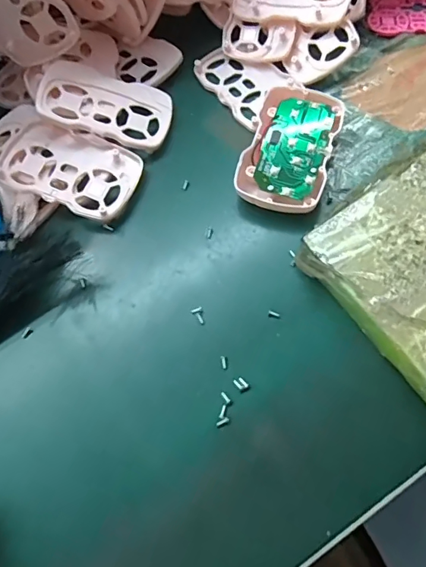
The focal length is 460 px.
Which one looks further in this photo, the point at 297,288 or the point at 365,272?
the point at 297,288

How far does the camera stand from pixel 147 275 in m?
0.285

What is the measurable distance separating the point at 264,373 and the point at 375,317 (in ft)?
0.213

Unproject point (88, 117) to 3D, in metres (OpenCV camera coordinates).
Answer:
(-0.084, -0.112, 0.301)

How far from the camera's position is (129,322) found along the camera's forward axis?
0.899ft

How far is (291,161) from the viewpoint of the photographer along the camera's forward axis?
280mm

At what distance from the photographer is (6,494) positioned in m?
0.252

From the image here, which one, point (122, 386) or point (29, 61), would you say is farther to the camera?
point (29, 61)

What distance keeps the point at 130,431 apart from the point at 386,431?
12.9cm

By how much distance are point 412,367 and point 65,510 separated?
0.596ft

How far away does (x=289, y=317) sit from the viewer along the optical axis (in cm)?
26.3

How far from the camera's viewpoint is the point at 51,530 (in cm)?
24.5

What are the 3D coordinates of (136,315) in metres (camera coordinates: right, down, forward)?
(-0.044, 0.017, 0.275)

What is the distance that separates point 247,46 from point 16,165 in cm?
19.0

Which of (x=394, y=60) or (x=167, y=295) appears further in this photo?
(x=394, y=60)

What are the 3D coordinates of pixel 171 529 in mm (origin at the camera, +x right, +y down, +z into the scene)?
(-19, 113, 237)

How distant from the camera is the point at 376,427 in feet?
0.785

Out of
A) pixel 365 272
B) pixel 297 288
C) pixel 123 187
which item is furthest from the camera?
pixel 123 187

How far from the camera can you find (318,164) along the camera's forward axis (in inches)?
10.98

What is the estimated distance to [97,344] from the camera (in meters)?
0.271

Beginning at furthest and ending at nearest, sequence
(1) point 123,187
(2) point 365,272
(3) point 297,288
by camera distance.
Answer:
(1) point 123,187 > (3) point 297,288 > (2) point 365,272

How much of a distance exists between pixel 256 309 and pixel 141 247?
0.083 metres

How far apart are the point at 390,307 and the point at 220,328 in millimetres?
91
